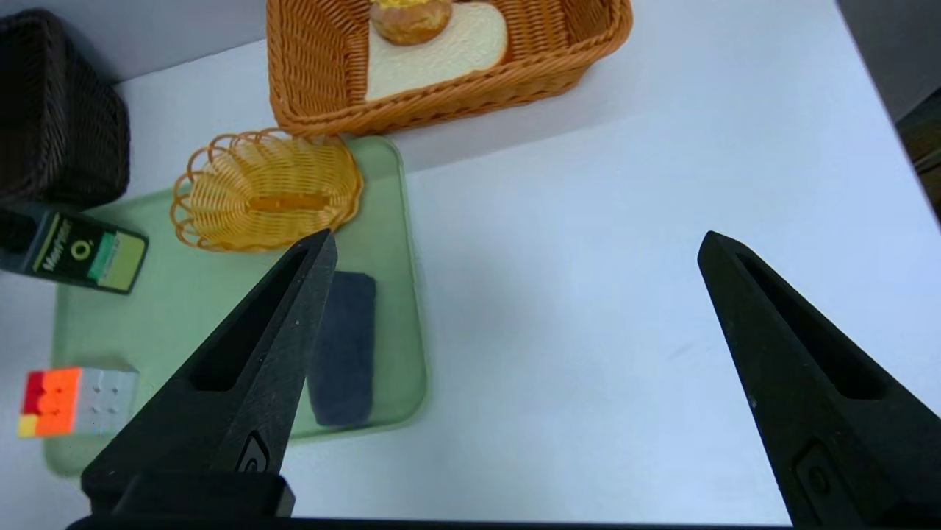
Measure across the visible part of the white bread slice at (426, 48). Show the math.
Actual size ≈ 12.9 cm
Opposite edges: (368, 63), (506, 29)
Size in pixels = √((506 − 368)² + (63 − 29)²) = 142 px
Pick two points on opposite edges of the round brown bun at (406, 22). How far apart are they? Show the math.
Actual size ≈ 6.6 cm
Opposite edges: (373, 22), (448, 22)
Size in pixels = 448 − 373 = 75 px
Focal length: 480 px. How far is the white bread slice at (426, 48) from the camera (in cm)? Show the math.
Distance from the camera = focal length × actual size / size in pixels = 480 × 12.9 / 142 = 43.6 cm
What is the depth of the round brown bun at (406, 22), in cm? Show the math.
Distance from the camera = focal length × actual size / size in pixels = 480 × 6.6 / 75 = 42.2 cm
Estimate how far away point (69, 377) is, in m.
0.40
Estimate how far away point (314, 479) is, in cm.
39.5
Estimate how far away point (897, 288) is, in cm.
34.5
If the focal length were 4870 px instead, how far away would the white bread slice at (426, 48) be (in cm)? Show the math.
Distance from the camera = focal length × actual size / size in pixels = 4870 × 12.9 / 142 = 442.4 cm
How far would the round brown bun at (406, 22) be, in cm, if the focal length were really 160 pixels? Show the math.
Distance from the camera = focal length × actual size / size in pixels = 160 × 6.6 / 75 = 14.1 cm
